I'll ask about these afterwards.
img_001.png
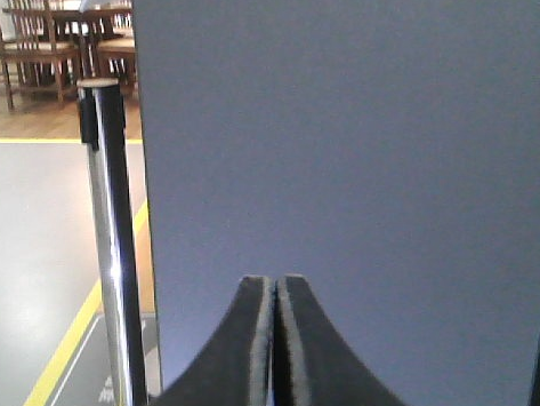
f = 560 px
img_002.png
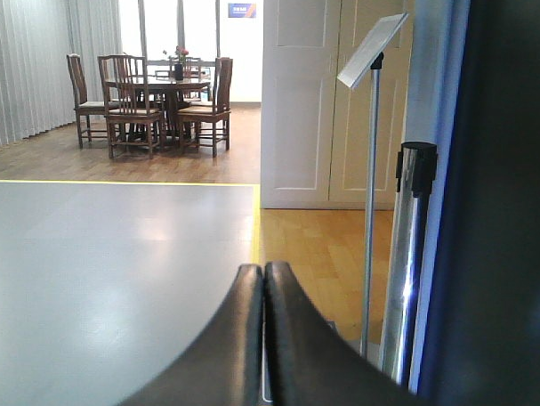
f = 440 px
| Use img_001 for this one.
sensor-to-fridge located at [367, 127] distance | 484 millimetres |
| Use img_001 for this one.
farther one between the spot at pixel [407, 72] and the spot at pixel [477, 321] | The spot at pixel [477, 321] |
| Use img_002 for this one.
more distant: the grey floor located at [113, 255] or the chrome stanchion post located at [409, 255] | The grey floor |
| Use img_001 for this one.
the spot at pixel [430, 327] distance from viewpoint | 556 millimetres |
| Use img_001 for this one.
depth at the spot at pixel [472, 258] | 527 millimetres |
